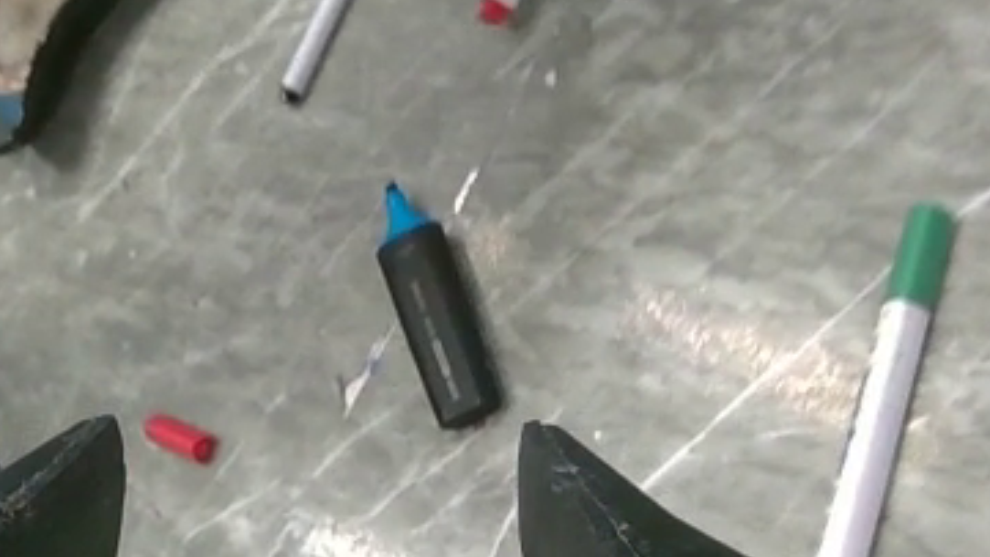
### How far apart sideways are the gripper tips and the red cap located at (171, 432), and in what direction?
left: 7.0 cm

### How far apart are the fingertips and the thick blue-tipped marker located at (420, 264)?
24.3 cm

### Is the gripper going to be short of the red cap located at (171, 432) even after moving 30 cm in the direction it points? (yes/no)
no

